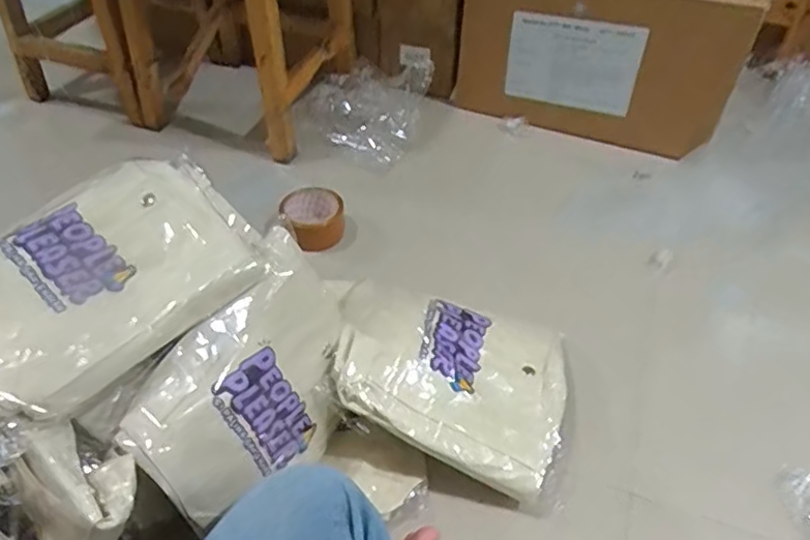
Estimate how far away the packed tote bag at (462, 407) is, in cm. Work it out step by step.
Opposite edges: (335, 357), (563, 426)
Actual size ~ 26.3 cm
Size in pixels = sqrt((563 - 335)**2 + (426 - 357)**2) = 238 px
Focal length ~ 640 px
Depth = focal length * actual size / size in pixels = 640 * 26.3 / 238 = 70.7 cm
